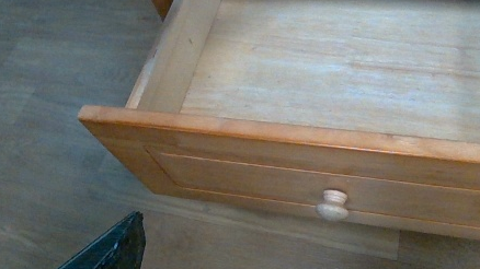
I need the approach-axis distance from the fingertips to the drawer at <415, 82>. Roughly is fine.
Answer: 294 millimetres
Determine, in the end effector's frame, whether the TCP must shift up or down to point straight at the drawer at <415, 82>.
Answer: down
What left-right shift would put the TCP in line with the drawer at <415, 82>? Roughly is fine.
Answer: right by 118 millimetres
